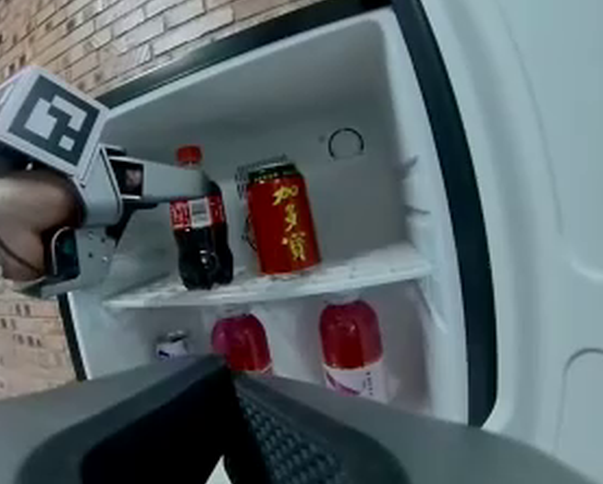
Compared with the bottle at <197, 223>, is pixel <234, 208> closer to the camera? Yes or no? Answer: No
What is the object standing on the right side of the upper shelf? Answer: It is a red drink can with yellow Chinese characters on it.
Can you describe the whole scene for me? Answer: A small white fridge stands open in front of a brick-patterned surface, with bottles and cans inside. A device with a black-and-white square marker reaches in from the left toward a dark bottle with a red cap. The dark jaws of another gripper fill the bottom of the view.
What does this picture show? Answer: It shows an open white fridge holding drinks on two levels, with a gripper in the foreground and another gripper-like device reaching in from the left.
